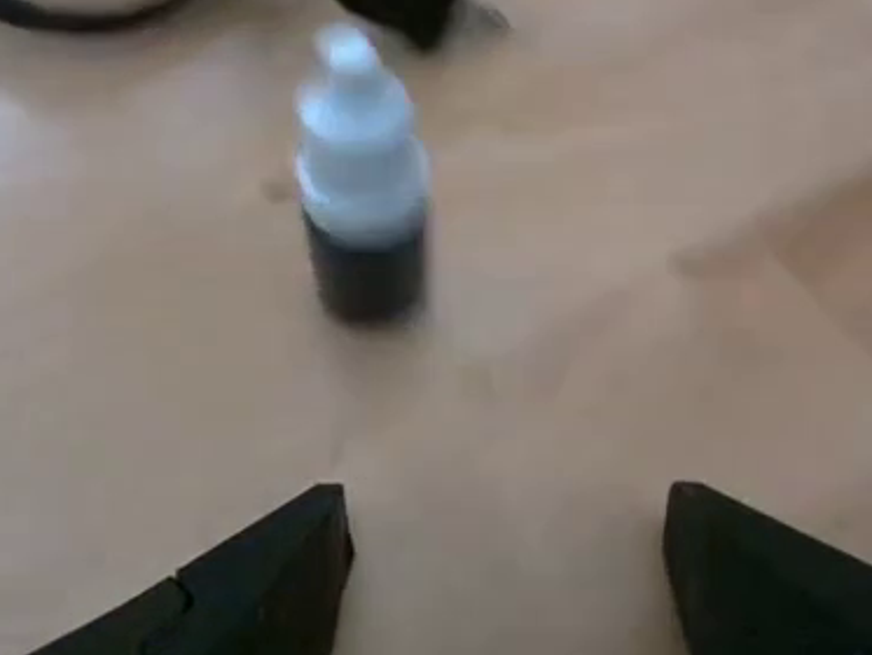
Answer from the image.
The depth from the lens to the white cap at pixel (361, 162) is 10cm.
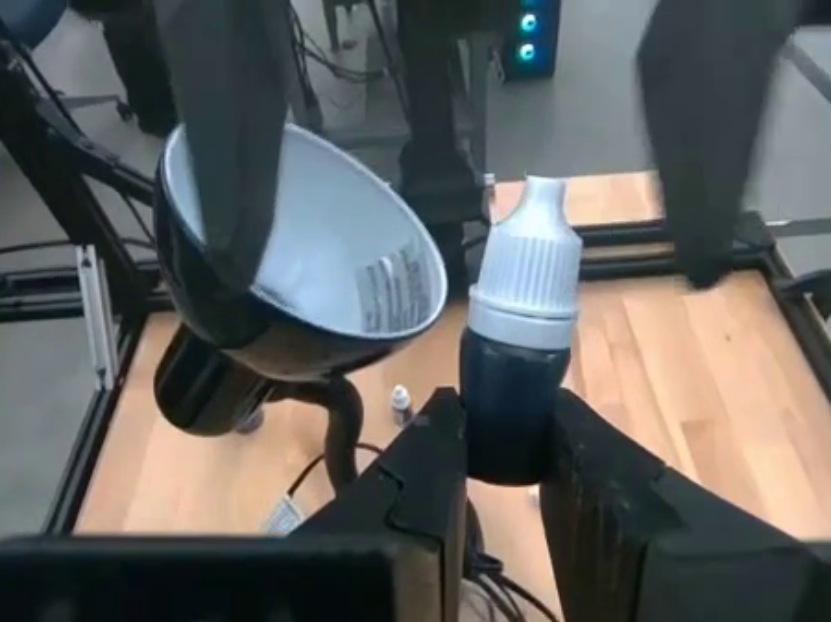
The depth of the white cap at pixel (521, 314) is 9cm.
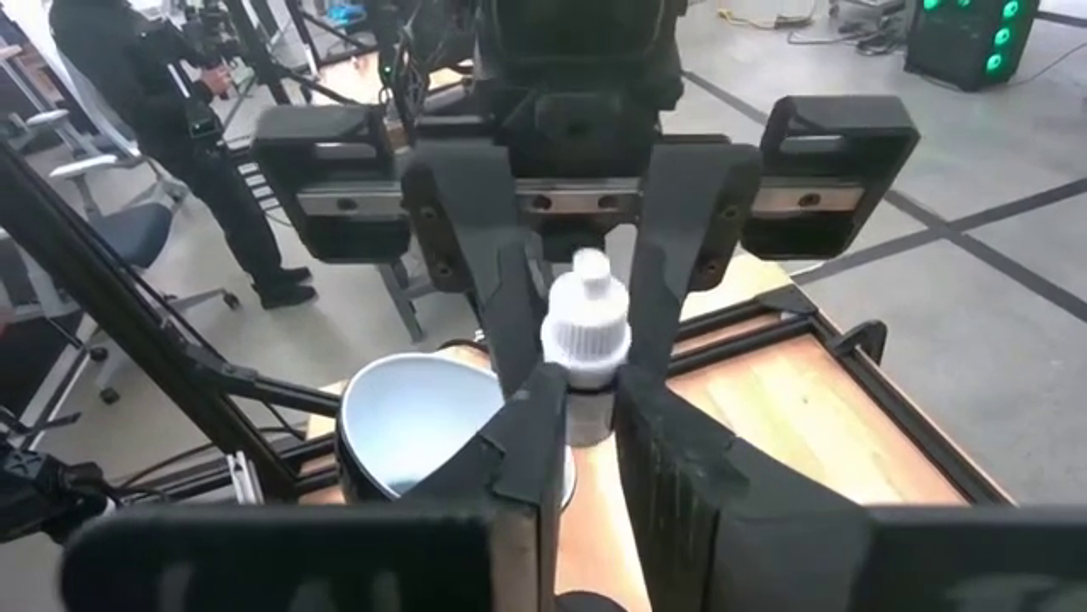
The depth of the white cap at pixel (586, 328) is 10cm.
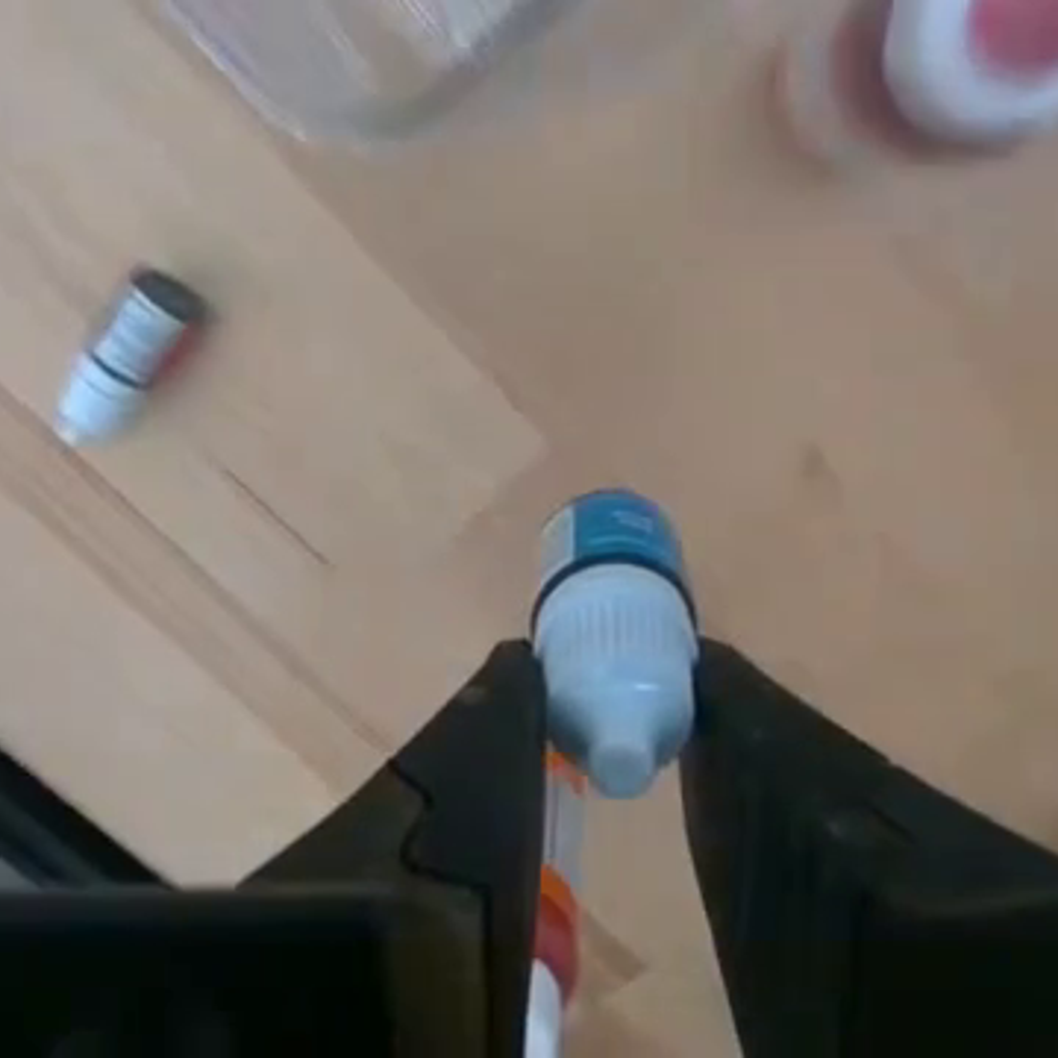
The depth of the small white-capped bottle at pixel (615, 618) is 10cm.
